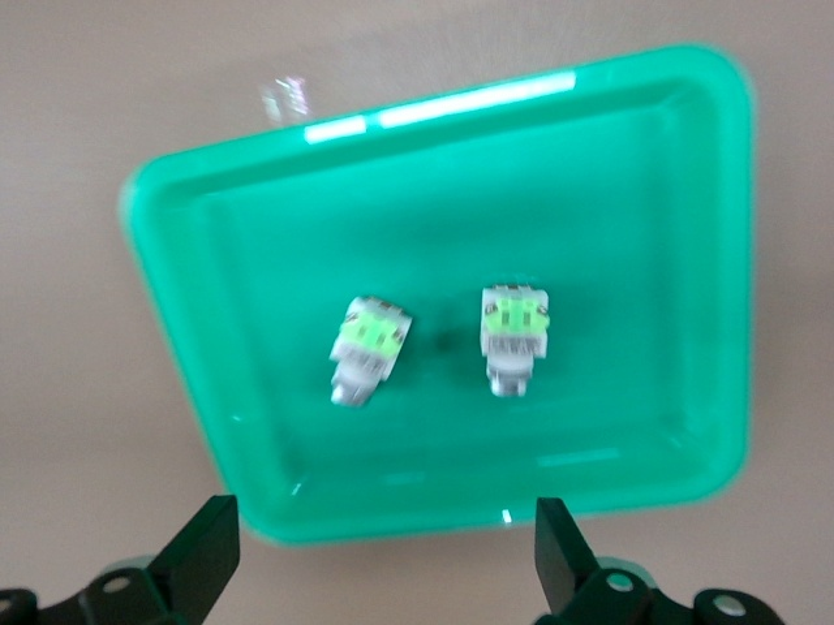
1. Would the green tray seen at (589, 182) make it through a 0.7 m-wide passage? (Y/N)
Y.
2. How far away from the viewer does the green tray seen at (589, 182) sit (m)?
0.281 m.
